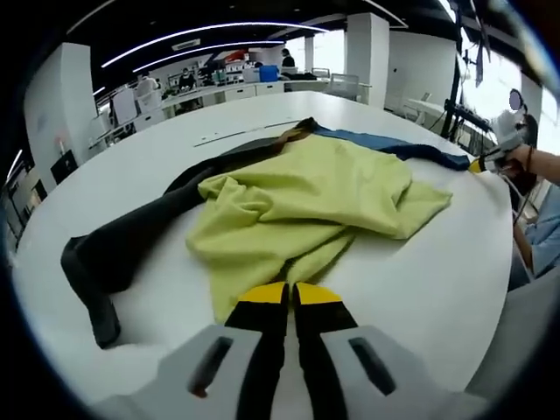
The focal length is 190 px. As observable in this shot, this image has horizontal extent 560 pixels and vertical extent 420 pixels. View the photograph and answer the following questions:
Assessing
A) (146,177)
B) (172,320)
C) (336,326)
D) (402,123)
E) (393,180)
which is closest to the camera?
(336,326)

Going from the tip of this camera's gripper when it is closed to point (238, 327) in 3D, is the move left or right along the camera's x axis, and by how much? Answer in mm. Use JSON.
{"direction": "left", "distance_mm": 19}

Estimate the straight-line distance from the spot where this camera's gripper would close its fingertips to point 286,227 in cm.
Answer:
5.0

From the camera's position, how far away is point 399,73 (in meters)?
3.23

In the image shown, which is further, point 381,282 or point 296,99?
point 296,99

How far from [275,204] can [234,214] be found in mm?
38

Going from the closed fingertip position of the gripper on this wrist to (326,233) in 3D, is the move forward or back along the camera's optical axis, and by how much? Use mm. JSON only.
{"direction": "forward", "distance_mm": 33}

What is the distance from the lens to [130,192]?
9.94 inches

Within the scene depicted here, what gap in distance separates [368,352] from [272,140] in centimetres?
32.4

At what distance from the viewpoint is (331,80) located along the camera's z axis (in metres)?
2.33

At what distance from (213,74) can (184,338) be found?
5.66 meters

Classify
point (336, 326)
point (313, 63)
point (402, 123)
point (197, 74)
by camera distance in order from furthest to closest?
point (313, 63), point (197, 74), point (402, 123), point (336, 326)

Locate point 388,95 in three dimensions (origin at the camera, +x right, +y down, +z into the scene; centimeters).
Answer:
(272.5, -304.4, 385.7)

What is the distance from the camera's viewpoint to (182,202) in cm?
19.8

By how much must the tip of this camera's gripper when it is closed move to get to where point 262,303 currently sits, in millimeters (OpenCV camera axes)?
(-11, -1, -38)

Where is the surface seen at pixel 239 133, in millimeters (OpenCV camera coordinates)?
(-117, -176, 407)

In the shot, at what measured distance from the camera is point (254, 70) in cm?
207.9

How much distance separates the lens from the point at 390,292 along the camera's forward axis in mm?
125

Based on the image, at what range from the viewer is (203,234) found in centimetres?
15.1

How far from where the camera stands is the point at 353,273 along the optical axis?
143 millimetres

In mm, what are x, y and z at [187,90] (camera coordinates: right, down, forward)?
(-2676, -3098, 3667)

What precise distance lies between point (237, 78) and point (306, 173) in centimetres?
542.6

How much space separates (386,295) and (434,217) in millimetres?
136

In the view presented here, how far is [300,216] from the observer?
163 millimetres

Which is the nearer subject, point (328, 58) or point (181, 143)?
point (181, 143)

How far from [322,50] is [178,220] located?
639.7cm

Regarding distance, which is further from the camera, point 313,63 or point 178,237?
point 313,63
